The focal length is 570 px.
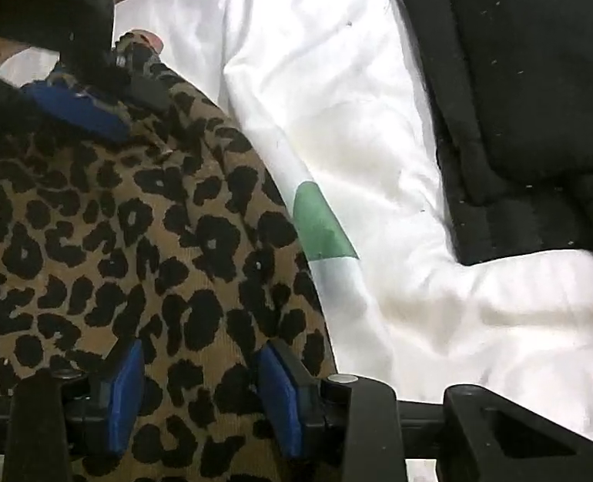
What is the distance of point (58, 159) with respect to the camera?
26.2 cm

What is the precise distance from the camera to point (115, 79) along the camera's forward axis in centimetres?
22.4

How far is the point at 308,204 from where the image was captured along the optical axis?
222 millimetres

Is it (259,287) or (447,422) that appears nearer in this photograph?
(447,422)

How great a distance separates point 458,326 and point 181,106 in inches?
6.25

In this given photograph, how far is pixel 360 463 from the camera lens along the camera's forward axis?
72 mm

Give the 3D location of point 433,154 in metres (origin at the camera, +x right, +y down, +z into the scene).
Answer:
(0.055, -0.034, 0.222)

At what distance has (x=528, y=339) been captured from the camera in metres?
0.17

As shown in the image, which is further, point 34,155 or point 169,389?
point 34,155

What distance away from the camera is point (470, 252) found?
0.619 ft

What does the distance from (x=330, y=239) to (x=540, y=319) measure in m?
0.08

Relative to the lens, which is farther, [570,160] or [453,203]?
[453,203]

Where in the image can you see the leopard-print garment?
(102, 248)

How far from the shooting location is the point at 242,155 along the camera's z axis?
0.773ft

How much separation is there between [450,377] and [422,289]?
0.03 meters

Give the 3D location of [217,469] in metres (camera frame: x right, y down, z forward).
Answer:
(-0.023, 0.073, 0.172)

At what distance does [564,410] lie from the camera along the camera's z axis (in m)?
0.15
